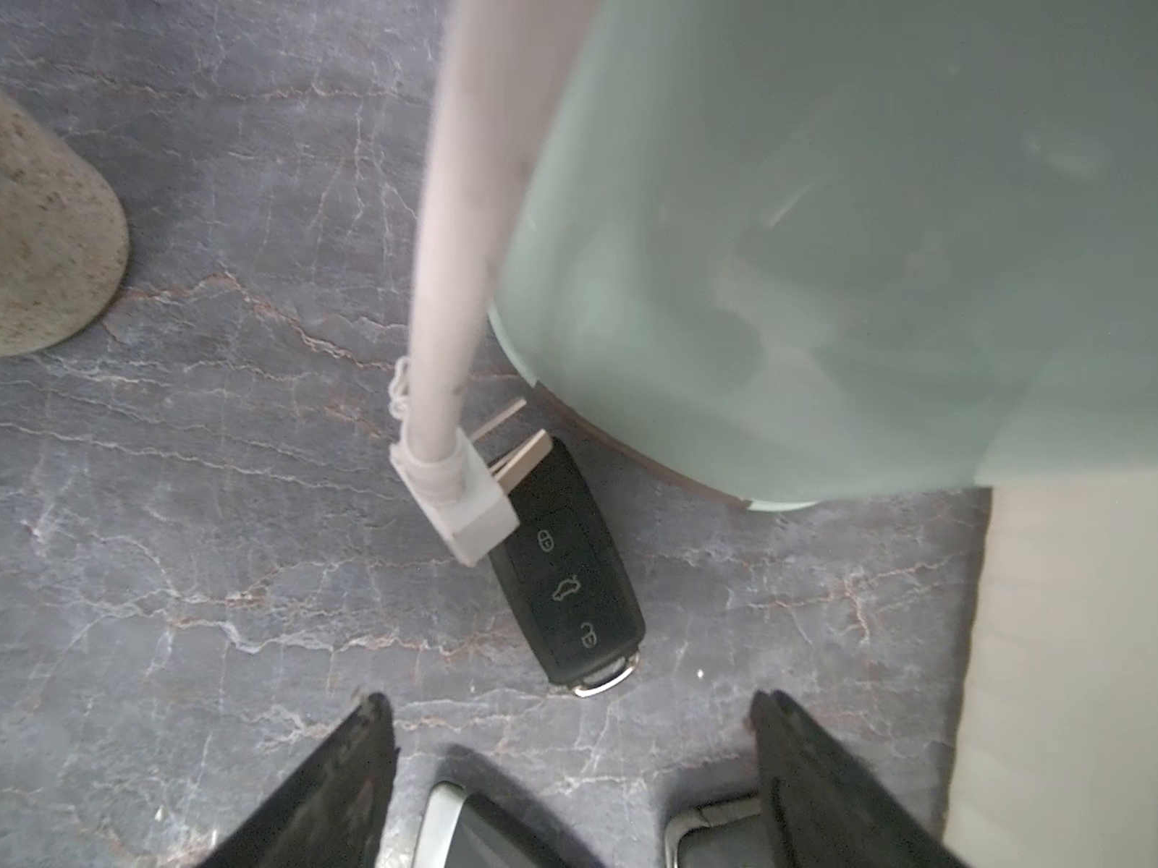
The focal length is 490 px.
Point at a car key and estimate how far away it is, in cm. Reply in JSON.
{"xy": [556, 562], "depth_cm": 13.6}
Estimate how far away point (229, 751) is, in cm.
13.4
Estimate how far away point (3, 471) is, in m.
0.136
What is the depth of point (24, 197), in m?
0.116
